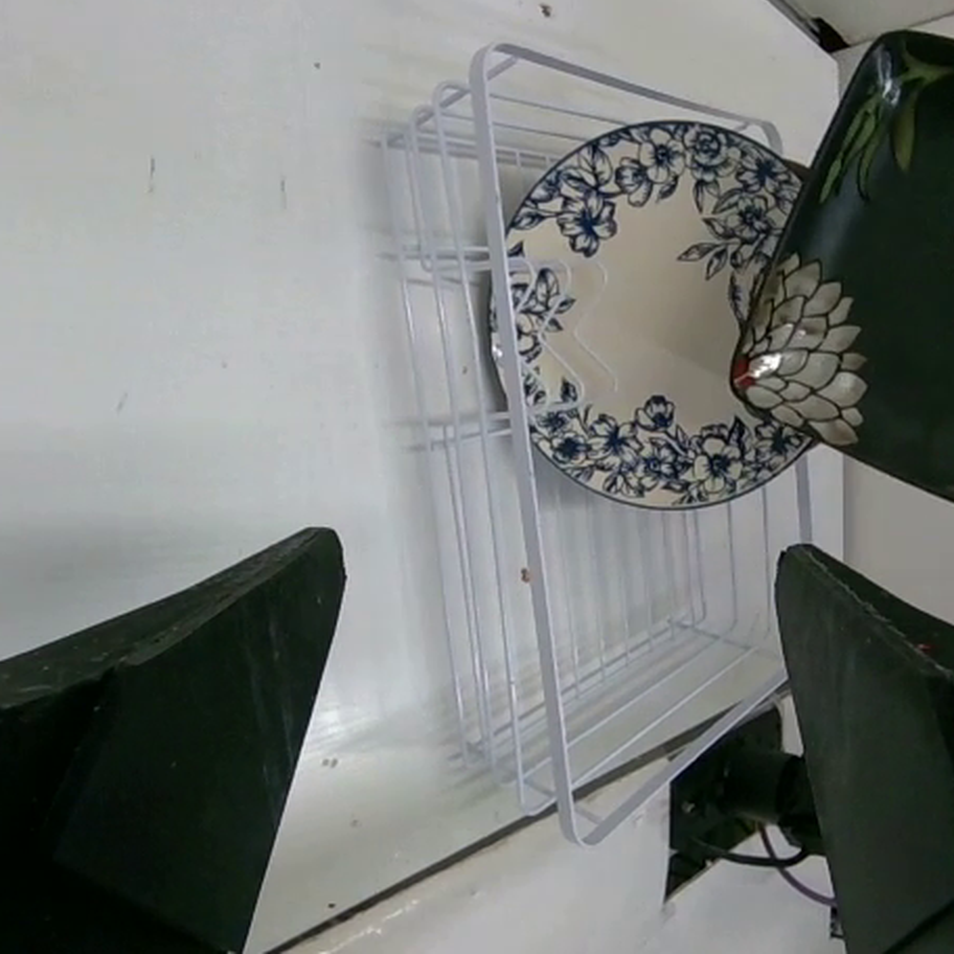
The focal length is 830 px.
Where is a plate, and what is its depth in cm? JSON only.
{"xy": [645, 237], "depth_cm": 47.3}
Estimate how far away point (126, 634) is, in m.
0.093
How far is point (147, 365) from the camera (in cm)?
35.8
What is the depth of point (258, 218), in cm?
39.8
